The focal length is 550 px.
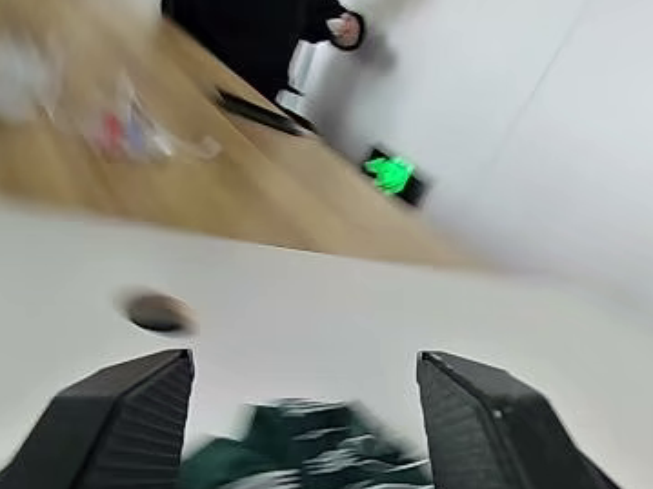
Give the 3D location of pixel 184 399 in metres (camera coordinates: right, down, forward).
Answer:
(-0.026, 0.028, 0.095)

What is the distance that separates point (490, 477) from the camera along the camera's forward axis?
6.2cm

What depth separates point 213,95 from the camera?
108.9 cm

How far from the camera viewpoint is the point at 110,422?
65 mm

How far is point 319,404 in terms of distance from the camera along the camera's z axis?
1.106 feet

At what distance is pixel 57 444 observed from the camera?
61 mm

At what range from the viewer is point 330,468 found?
281 mm

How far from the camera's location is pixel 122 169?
1.943 feet

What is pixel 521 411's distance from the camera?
66 mm

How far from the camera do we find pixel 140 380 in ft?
0.252
